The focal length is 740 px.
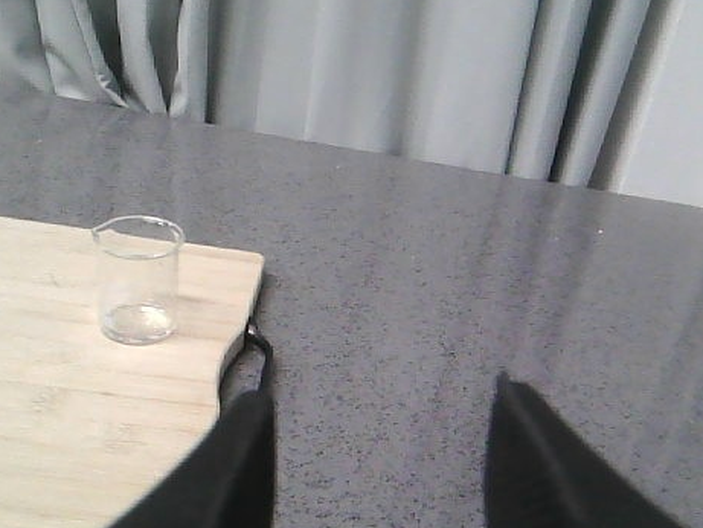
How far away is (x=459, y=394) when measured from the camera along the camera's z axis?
47.1cm

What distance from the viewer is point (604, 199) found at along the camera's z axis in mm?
811

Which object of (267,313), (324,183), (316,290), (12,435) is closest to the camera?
(12,435)

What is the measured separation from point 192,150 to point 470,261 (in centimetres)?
31.2

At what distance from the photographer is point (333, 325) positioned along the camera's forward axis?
520 millimetres

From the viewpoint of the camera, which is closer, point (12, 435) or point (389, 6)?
point (12, 435)

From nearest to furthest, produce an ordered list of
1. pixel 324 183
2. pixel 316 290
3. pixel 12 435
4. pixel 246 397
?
pixel 246 397 < pixel 12 435 < pixel 316 290 < pixel 324 183

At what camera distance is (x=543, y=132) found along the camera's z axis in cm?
81.8

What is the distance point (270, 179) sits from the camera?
729mm

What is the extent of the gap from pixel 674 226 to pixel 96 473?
24.97 inches

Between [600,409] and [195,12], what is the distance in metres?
0.57

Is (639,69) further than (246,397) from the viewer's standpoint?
Yes

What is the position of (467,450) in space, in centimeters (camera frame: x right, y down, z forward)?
(6.6, 10.6, 42.7)

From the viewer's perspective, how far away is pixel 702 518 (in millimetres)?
403

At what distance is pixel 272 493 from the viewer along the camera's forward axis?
4.44 inches

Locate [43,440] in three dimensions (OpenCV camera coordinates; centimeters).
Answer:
(-14.4, 8.2, 36.6)

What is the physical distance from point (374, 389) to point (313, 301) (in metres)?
0.10

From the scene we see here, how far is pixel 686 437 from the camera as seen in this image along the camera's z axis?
18.22 inches

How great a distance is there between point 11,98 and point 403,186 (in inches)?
16.83

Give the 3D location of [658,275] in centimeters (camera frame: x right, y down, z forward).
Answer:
(27.6, 1.0, 66.2)

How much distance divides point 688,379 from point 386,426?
0.23 metres

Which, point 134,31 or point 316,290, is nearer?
point 316,290

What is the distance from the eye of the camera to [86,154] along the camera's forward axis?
717 millimetres
